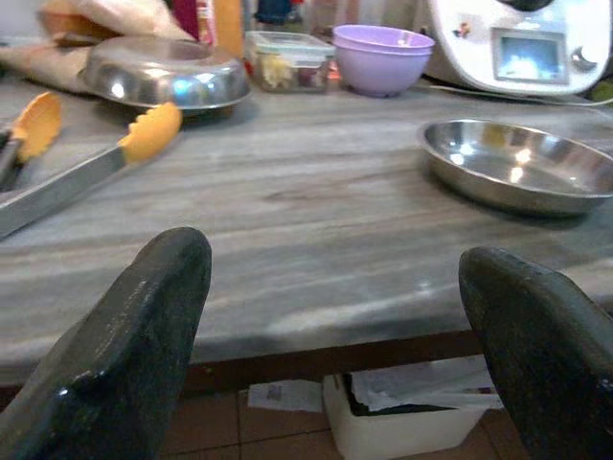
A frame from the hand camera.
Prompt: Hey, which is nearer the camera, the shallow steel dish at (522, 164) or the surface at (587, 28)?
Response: shallow steel dish at (522, 164)

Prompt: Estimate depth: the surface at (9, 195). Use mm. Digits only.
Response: 214

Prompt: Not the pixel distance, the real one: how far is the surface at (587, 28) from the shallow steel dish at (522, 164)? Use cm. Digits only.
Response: 43.1

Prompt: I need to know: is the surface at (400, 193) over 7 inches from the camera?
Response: Yes.

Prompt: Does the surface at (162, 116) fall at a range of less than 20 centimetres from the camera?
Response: No.

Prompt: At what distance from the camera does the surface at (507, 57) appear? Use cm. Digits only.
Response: 57.4

